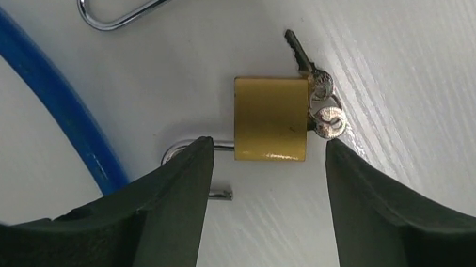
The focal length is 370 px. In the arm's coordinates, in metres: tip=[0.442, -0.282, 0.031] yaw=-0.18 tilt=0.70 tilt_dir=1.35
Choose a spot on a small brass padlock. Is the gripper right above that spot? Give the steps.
Small brass padlock: pixel (272, 117)
Going straight down, the gripper lands at: (267, 139)
Gap right in the picture ≈ 0.002 m
Gap up in the picture ≈ 0.010 m
Picture right, in the arm's axes = (cos(yaw), sin(yaw)) = (cos(-0.18), sin(-0.18)) = (0.984, -0.179)
Picture up, in the arm's axes = (-sin(yaw), cos(yaw)) = (0.179, 0.984)
Move = gap right × picture right + gap up × picture up = 0.002 × (0.984, -0.179) + 0.010 × (0.179, 0.984) = (0.004, 0.009) m
New position = tip + move = (0.442, -0.282) + (0.004, 0.009) = (0.446, -0.273) m
Length of the move = √(0.004² + 0.009²) = 0.010 m
Lined up (within 0.02 m)? 0.010 < 0.02, so yes
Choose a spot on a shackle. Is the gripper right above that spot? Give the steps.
Shackle: pixel (224, 193)
Going straight down, the gripper lands at: (267, 139)
Gap right in the picture ≈ -0.020 m
Gap up in the picture ≈ -0.030 m
Picture right, in the arm's axes = (cos(yaw), sin(yaw)) = (cos(-0.18), sin(-0.18)) = (0.984, -0.179)
Picture up, in the arm's axes = (-sin(yaw), cos(yaw)) = (0.179, 0.984)
Move = gap right × picture right + gap up × picture up = -0.020 × (0.984, -0.179) + (-0.030) × (0.179, 0.984) = (-0.025, -0.026) m
New position = tip + move = (0.442, -0.282) + (-0.025, -0.026) = (0.417, -0.308) m
Length of the move = √((-0.025)² + (-0.026)²) = 0.036 m
Lined up (within 0.02 m)? 0.036 ≥ 0.02, so no
